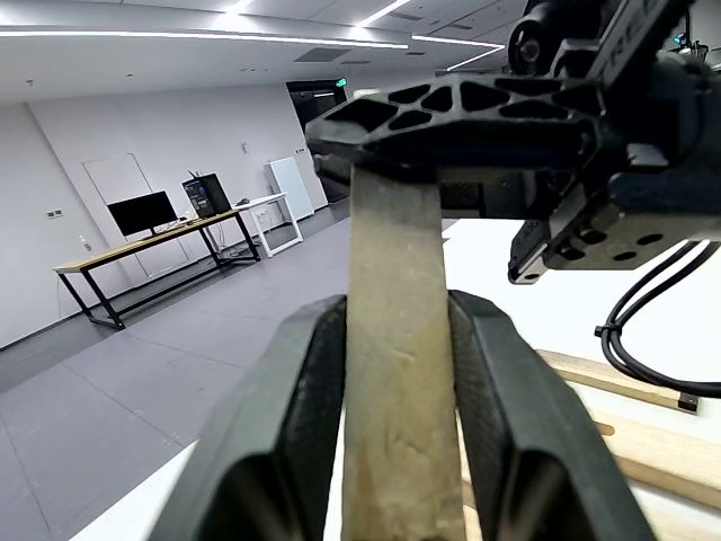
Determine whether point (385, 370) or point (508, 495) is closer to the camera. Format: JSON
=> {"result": "point (508, 495)"}
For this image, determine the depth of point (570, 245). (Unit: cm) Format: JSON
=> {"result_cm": 11.1}
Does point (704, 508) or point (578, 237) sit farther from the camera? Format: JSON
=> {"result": "point (704, 508)"}
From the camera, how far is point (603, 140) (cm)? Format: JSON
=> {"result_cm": 9.3}
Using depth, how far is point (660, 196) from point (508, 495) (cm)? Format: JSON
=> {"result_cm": 8.8}
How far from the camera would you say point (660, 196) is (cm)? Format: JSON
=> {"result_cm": 9.1}
